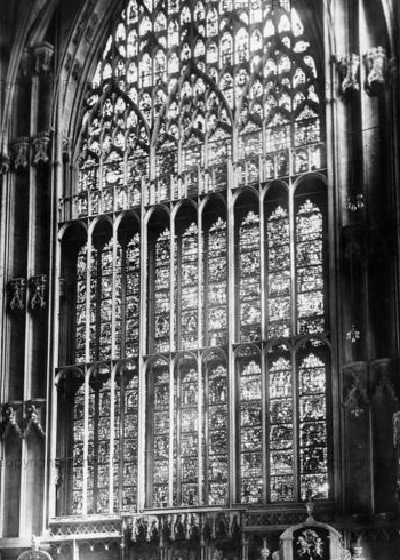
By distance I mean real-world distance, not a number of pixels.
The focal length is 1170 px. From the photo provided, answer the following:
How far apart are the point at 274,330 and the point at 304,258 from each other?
160 centimetres

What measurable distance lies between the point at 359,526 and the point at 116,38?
13157 mm

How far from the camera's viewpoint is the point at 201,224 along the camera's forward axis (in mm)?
24807

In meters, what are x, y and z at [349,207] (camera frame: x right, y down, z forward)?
(2.89, -1.41, 22.64)

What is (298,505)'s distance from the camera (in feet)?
71.5

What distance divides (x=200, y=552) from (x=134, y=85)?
1094cm

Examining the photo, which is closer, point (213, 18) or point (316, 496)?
point (316, 496)

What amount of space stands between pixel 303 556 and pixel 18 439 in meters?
7.06

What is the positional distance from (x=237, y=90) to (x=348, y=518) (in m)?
10.00

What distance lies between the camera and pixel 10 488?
2450 cm

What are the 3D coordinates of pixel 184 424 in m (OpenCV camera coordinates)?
(-0.32, 2.96, 23.95)

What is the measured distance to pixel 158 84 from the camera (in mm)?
26862

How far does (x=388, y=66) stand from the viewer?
23060 millimetres

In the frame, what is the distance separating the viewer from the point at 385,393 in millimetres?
21233

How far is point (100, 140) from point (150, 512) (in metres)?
8.91

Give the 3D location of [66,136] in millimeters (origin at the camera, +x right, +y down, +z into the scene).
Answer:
(-3068, -3306, 26963)

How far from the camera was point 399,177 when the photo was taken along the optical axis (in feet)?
71.3

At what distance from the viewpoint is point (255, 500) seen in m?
22.9

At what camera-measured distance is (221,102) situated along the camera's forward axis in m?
26.0
